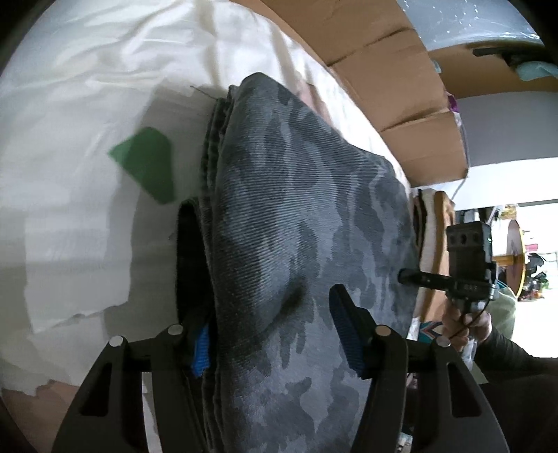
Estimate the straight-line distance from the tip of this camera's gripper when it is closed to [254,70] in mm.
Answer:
208

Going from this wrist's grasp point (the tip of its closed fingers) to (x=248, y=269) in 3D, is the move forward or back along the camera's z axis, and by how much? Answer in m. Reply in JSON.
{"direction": "back", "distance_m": 0.041}

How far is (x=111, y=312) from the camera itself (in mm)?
83

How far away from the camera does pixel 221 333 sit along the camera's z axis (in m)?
0.087

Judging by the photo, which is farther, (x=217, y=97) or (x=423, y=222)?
(x=423, y=222)

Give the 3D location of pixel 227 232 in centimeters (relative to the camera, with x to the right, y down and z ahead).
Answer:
(-2.2, 0.0, 8.8)

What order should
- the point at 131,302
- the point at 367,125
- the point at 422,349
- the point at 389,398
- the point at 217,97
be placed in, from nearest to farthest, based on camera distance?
the point at 389,398 → the point at 422,349 → the point at 131,302 → the point at 217,97 → the point at 367,125

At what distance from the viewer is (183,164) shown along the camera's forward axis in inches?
4.73

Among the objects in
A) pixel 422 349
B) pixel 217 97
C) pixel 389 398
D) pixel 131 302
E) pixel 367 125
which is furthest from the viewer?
pixel 367 125

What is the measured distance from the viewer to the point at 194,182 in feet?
0.407

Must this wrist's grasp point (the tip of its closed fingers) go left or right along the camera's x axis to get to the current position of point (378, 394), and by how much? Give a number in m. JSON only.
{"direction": "right", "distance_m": 0.029}

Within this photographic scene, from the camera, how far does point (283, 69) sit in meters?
0.212

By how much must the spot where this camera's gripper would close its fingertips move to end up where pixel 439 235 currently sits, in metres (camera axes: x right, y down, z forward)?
(0.391, -0.029, 0.287)

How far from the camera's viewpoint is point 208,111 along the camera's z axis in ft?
0.437

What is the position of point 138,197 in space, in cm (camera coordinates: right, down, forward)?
(-8.0, -2.0, 10.0)

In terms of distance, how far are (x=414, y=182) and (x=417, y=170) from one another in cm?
5.2

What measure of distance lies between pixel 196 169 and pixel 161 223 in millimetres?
42

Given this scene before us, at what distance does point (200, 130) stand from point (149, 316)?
12.4cm

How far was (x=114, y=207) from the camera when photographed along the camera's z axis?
0.090 m

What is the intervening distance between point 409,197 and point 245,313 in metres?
0.547

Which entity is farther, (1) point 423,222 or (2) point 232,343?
(1) point 423,222

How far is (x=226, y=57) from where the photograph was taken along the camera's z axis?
147 mm

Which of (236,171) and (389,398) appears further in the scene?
(236,171)

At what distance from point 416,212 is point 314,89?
424 millimetres

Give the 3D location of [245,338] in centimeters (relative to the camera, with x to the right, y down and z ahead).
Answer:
(-1.6, 4.7, 8.7)

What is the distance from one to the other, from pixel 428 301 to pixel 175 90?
1.828 ft

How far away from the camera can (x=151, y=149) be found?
106 mm
